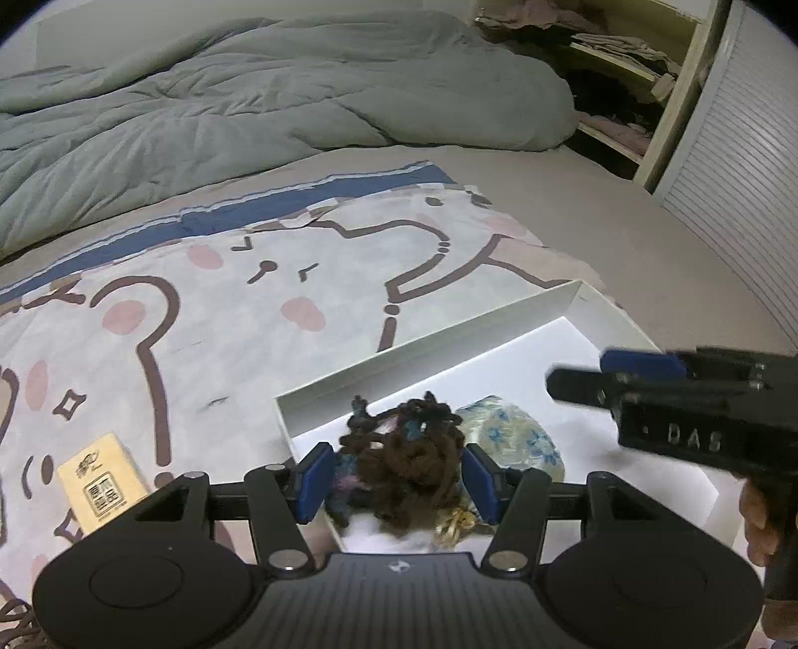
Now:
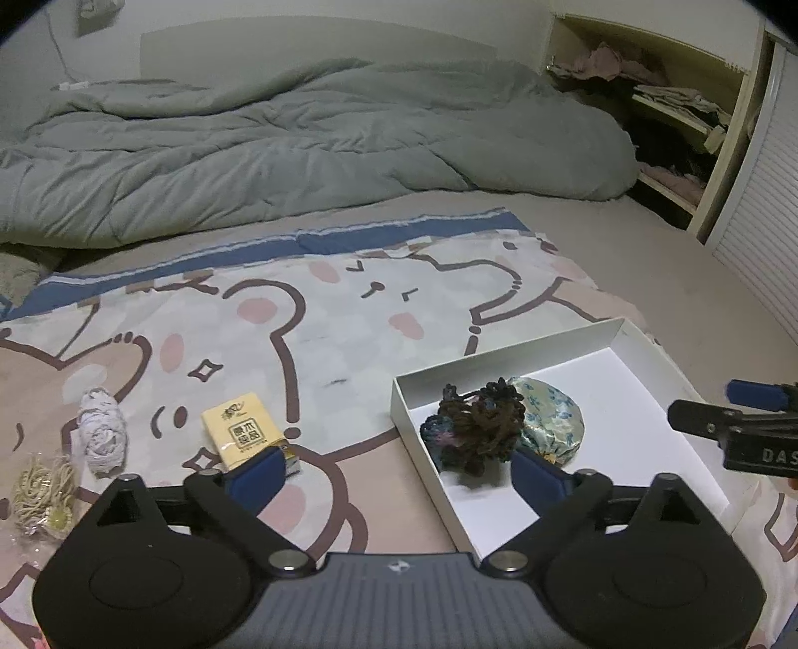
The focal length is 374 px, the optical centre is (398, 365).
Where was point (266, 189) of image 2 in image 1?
[150, 167]
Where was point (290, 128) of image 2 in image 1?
[184, 97]
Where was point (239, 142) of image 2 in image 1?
[124, 119]
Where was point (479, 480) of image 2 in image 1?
[409, 521]
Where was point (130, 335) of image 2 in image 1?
[0, 369]
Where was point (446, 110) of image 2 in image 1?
[360, 63]
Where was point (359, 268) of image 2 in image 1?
[247, 246]
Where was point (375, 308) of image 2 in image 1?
[265, 296]
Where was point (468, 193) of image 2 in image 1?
[386, 148]
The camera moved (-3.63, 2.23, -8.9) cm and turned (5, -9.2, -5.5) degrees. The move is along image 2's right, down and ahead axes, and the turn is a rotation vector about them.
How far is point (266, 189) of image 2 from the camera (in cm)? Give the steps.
In image 1: (150, 167)
Lens distortion: too large to triangulate
Depth ≈ 55.7 cm
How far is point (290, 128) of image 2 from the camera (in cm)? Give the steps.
In image 1: (184, 97)
Lens distortion: too large to triangulate
Depth ≈ 66.9 cm
